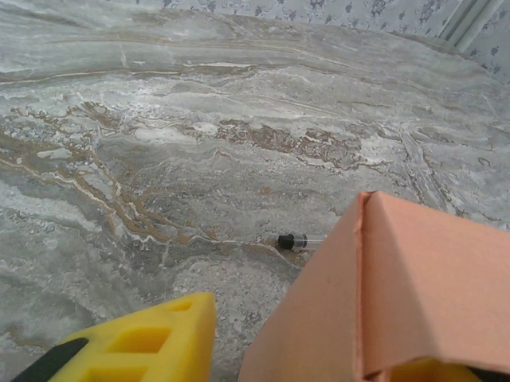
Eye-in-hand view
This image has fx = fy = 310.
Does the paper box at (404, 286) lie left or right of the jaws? Right, as far as I can tell.
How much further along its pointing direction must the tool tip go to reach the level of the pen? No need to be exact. 76 mm along the approach axis.
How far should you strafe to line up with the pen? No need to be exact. 20 mm right.
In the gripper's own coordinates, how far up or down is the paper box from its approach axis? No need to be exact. The paper box is 32 mm up.
